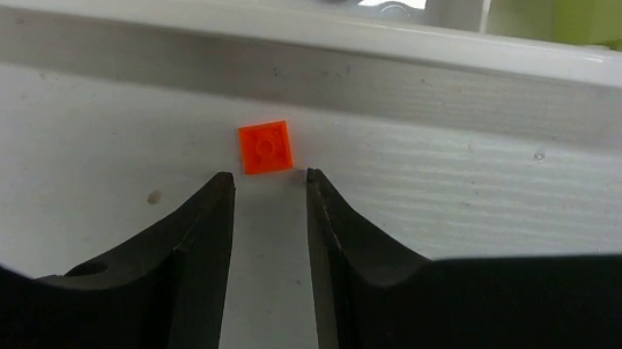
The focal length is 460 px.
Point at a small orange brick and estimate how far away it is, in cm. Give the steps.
Position in the image: (264, 142)
Edge pixels: (242, 151), (290, 144)
Apparent size = √((290 - 242)² + (151 - 144)²) = 49 px
Physical size ≈ 1.6 cm
Distance = focal length × physical size / apparent size = 460 × 1.6 / 49 = 15.0 cm
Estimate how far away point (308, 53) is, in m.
0.152
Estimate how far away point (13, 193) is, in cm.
16.3
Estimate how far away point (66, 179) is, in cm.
16.1
